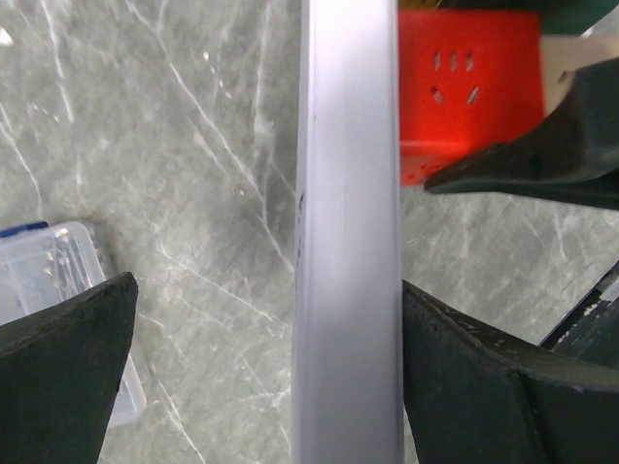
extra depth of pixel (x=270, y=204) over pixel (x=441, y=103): 0.13 metres
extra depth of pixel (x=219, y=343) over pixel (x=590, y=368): 0.23 metres
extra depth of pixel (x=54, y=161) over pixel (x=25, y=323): 0.19 metres
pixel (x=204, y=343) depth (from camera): 0.30 metres
